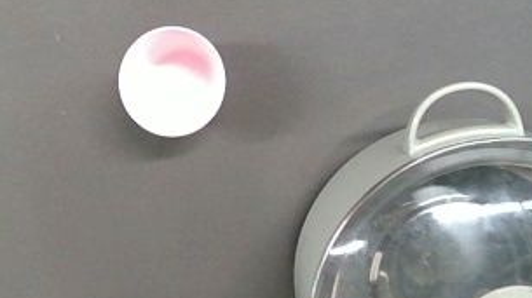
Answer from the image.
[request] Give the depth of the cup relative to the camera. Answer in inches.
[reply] Roughly 20.6 inches.
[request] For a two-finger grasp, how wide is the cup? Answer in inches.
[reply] Roughly 3.2 inches.
